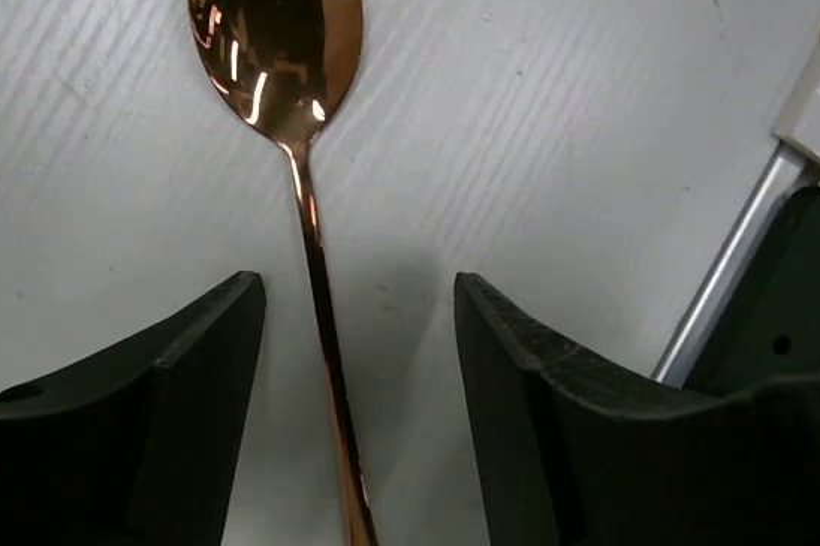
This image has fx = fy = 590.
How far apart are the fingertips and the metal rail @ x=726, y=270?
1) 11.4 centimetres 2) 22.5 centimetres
1
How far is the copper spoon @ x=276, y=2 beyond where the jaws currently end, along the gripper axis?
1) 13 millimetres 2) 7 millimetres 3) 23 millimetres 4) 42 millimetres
4
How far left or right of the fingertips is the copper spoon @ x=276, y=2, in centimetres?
Left by 1.7 centimetres.
